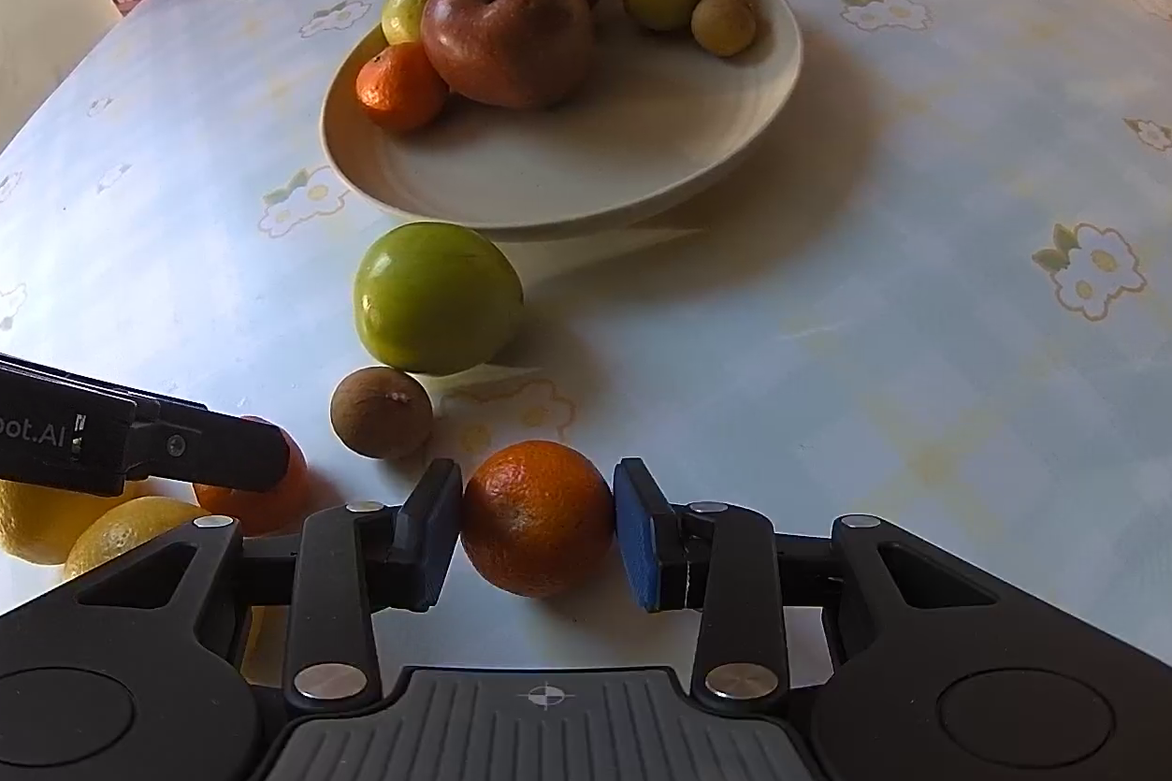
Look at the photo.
Q1. Measuring sideways from the brown fruit at (382, 411), which edge of the frame, right or left, could a ruler reach in the shortest distance? Return JSON.
A1. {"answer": "left"}

Q2. The brown fruit at (382, 411) lands on which side, left or right, if the image is flipped side-to-side? Return JSON.
A2. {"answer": "right"}

